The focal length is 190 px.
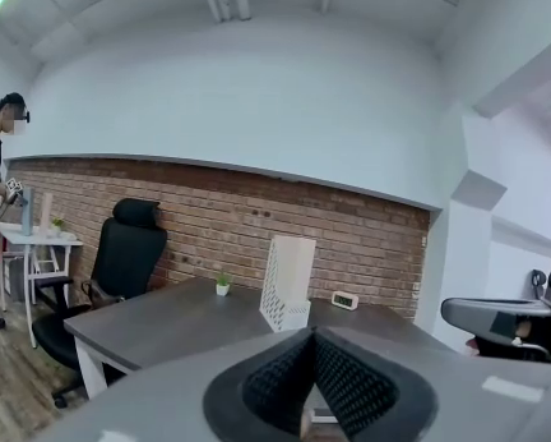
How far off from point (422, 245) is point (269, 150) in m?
1.156

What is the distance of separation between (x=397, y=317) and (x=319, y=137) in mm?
1102

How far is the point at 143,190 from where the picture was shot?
1279 millimetres

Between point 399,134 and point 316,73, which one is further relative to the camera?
point 316,73

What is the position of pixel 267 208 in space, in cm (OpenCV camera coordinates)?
(-5.0, -7.3, 116.5)

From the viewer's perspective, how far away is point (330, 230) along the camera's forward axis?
1114 mm

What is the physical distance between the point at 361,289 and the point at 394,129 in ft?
3.466

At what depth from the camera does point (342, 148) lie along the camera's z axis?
3.404 feet

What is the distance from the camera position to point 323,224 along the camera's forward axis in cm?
112.4

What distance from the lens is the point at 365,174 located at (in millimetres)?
1005

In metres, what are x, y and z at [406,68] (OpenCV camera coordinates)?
(0.961, -1.263, 1.095)

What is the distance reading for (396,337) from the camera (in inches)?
22.69

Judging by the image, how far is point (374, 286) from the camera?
1042 mm

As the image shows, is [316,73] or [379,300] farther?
[316,73]

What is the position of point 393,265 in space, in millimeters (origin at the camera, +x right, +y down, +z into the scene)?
(739, 277, 1045)

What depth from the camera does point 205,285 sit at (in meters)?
1.015

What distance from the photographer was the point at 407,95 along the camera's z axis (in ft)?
3.478

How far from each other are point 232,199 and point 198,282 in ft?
1.701

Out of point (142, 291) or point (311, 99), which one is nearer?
point (142, 291)

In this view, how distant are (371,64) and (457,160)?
949 millimetres

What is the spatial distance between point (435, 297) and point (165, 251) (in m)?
1.713
